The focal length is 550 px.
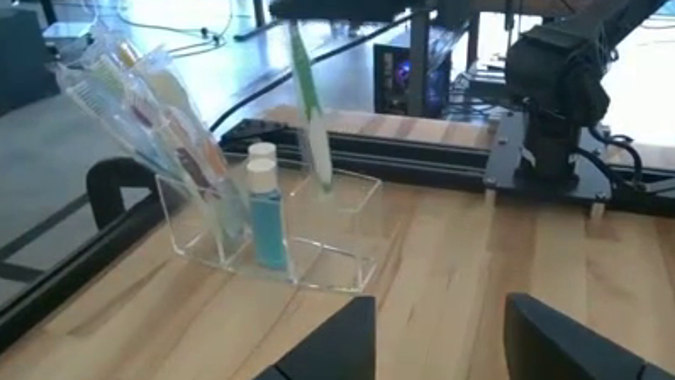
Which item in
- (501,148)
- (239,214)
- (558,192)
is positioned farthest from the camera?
(501,148)

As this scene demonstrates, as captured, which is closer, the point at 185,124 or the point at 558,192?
the point at 185,124

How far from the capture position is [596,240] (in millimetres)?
484

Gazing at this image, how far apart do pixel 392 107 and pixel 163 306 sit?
209.4 centimetres

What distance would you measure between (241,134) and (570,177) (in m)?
0.39

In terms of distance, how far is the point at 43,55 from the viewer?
3355 mm

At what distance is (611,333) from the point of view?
1.253ft

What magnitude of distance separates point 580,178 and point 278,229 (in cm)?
30.8

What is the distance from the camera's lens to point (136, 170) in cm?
57.7

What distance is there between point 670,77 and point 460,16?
3628 mm

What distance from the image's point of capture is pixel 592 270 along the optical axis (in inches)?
17.61

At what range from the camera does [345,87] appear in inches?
125.08

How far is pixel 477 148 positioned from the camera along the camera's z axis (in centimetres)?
65.5

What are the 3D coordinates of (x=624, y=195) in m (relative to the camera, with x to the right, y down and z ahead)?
(0.286, 0.005, 0.520)

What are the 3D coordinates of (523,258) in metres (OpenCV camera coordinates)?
(0.164, 0.060, 0.468)

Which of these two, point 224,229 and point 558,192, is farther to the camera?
point 558,192

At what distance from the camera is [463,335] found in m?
0.39

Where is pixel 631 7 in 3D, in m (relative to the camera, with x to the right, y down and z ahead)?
(0.284, -0.177, 0.509)

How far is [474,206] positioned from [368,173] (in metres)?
0.13

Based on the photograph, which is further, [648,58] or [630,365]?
[648,58]

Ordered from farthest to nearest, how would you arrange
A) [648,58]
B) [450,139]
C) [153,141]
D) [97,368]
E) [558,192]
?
[648,58]
[450,139]
[558,192]
[153,141]
[97,368]

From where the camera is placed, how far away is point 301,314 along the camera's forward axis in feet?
1.39

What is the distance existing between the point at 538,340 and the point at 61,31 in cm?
443.4
